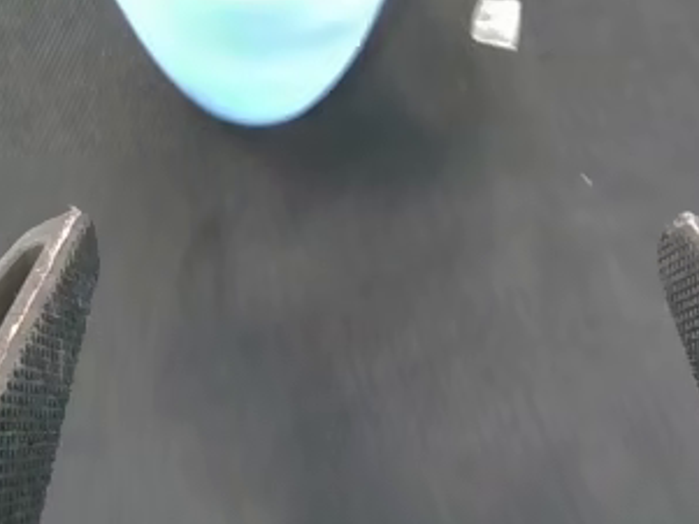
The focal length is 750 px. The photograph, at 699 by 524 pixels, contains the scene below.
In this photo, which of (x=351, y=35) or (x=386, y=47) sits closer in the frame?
(x=351, y=35)

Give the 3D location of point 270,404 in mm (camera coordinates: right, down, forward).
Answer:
(-24, 43, 227)

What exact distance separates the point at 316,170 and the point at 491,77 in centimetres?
6.5

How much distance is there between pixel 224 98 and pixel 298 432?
0.101 m

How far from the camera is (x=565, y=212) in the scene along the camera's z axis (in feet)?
0.805

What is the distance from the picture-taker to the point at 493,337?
23.7 centimetres

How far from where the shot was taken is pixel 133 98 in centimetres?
23.7

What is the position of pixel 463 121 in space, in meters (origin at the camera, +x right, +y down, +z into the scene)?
(0.036, -0.045, 0.246)

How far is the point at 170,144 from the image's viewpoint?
23.5cm

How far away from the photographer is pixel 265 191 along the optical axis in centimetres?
23.6

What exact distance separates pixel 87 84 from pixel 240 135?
5.2 centimetres

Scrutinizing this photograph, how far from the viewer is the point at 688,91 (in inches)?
10.07

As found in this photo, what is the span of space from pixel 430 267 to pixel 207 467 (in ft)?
0.301

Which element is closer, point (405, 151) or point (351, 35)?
point (351, 35)

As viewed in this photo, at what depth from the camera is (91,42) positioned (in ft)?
0.781

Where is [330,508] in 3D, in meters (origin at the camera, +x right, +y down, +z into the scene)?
(-0.006, 0.074, 0.224)

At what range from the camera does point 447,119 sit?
0.246m

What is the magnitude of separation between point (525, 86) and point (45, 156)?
0.512 feet

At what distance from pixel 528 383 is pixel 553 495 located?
0.113 ft

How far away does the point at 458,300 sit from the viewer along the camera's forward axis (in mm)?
238
